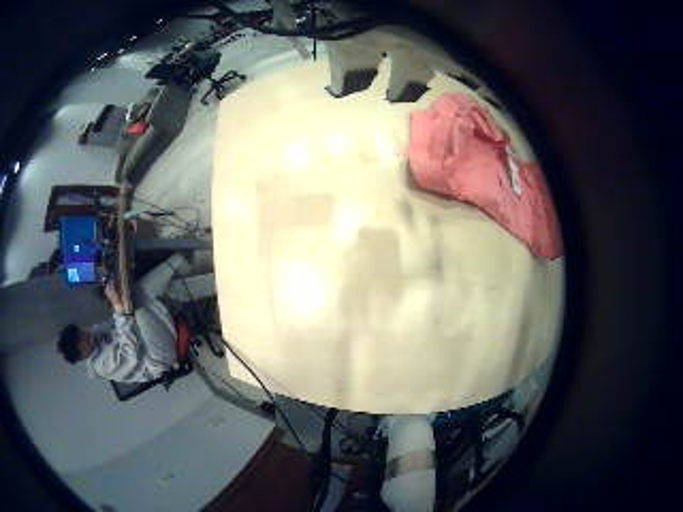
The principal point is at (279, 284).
Can you see whether the spot at pixel (231, 308) or the spot at pixel (310, 184) is farther from the camera?
The spot at pixel (231, 308)

How far does the spot at pixel (231, 308) sit from the spot at pixel (310, 184)?
27 centimeters

Distance of the spot at pixel (176, 353) from the lens?
88 centimeters

Please estimate how far the spot at pixel (331, 227) lies from the spot at pixel (171, 182).
244 centimeters

Where along the depth axis is the spot at pixel (235, 274), counting from the camera?
30 centimeters

Give the 3D distance separating the spot at pixel (368, 176) and the spot at pixel (176, 353).
122 centimeters

Ranking the spot at pixel (368, 176) and the spot at pixel (171, 182) by distance from the camera, which comes out farther?
The spot at pixel (171, 182)

